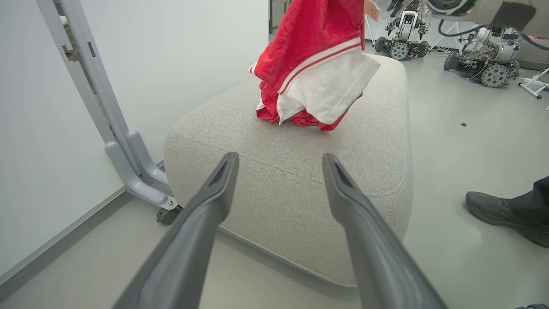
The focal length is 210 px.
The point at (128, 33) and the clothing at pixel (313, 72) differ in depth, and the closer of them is the clothing at pixel (313, 72).
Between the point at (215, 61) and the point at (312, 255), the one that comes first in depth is the point at (312, 255).
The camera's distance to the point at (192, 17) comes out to 76.5 cm.
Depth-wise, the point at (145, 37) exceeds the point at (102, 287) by 13.0 cm.
